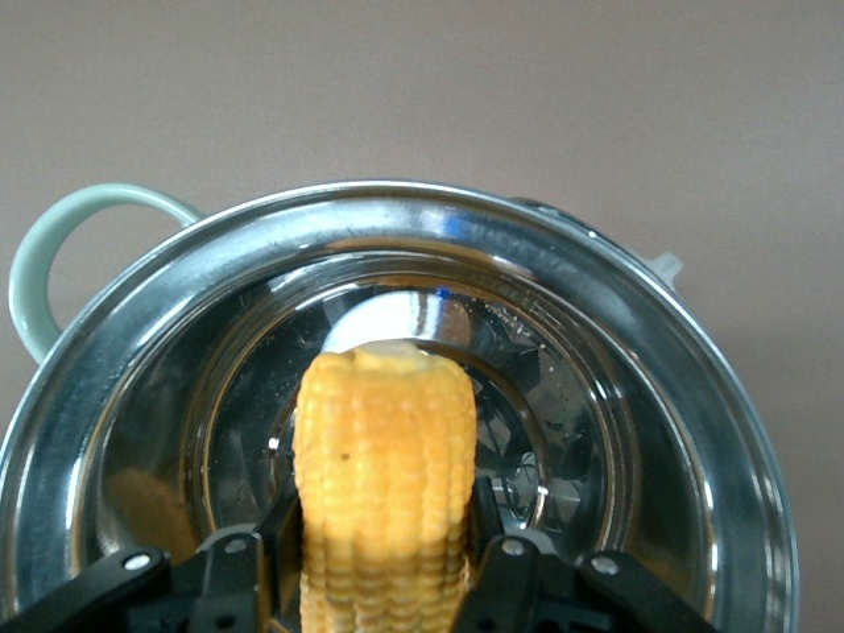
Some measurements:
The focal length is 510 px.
Distance, please: fingertips to the corn located at x=385, y=434.
=> 1.7 in
Distance, please: fingertips to the perforated steel steamer pot located at x=623, y=441.
=> 3.6 in
